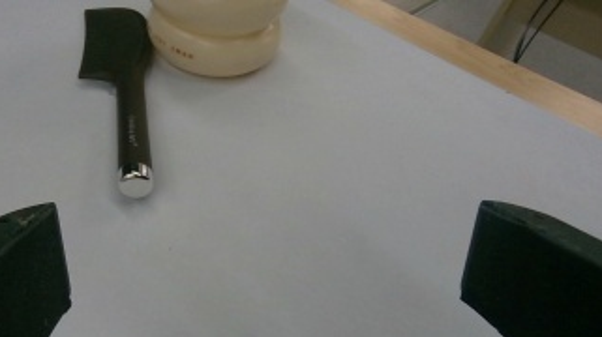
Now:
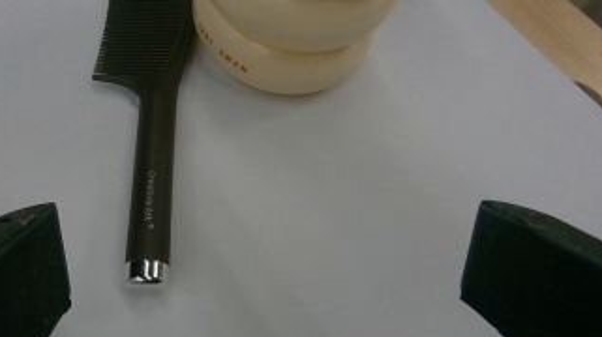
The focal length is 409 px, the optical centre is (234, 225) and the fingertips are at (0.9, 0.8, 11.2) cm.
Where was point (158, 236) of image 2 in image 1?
[142, 151]
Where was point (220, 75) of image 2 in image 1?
[174, 72]
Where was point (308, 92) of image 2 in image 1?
[243, 73]
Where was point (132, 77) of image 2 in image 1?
[108, 72]
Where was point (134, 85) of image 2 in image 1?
[110, 78]
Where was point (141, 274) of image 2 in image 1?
[132, 172]
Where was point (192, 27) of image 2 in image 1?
[148, 39]
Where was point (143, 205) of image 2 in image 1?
[127, 133]
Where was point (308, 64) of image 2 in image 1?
[237, 46]
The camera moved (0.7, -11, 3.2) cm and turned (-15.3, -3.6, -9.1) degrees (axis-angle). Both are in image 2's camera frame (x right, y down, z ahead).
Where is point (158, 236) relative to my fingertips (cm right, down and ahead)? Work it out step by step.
Match in image 1: (142, 151)
Lens distortion: small
Corrected for the turn = (142, 151) rotated by (15.3, 3.6, 9.1) degrees = (184, 18)
Disparity in y = 18 - 236 = -218 px
Pixels from centre = 18 - 225 = -207 px
Depth = (focal length * move down - pixels from centre * move ahead) / disparity = (409 * (-11) - (-207) * 3.2) / (-218) = (-4499 - (-662.4)) / (-218) = -3836.6 / (-218) = 17.6 cm
Right of the camera = (x - centre x) * depth / focal length = (158 - 234) * 17.6 / 409 = -3.3 cm
Down from the camera = (y - centre y) * depth / focal length = (236 - 225) * 17.6 / 409 = 0.5 cm
From the fingertips = (right, down, depth) - fingertips = (-3.3, 0.5, 17.6) - (0.9, 0.8, 11.2) = (-4.2, -0.3, 6.4) cm
Would the fingertips close on that exact spot? no
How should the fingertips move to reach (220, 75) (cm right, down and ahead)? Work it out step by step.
Match in image 1: (174, 72)
Lens distortion: small
Corrected for the turn = (174, 72) rotated by (15.3, 3.6, 9.1) degrees = (231, -75)
Disparity in y = -75 - 75 = -150 px
Pixels from centre = -75 - 225 = -300 px
Depth = (focal length * move down - pixels from centre * move ahead) / disparity = (409 * (-11) - (-300) * 3.2) / (-150) = (-4499 - (-960)) / (-150) = -3539 / (-150) = 23.6 cm
Right of the camera = (x - centre x) * depth / focal length = (220 - 234) * 23.6 / 409 = -0.8 cm
Down from the camera = (y - centre y) * depth / focal length = (75 - 225) * 23.6 / 409 = -8.7 cm
From the fingertips = (right, down, depth) - fingertips = (-0.8, -8.7, 23.6) - (0.9, 0.8, 11.2) = (-1.7, -9.5, 12.4) cm
Would the fingertips close on that exact spot? no
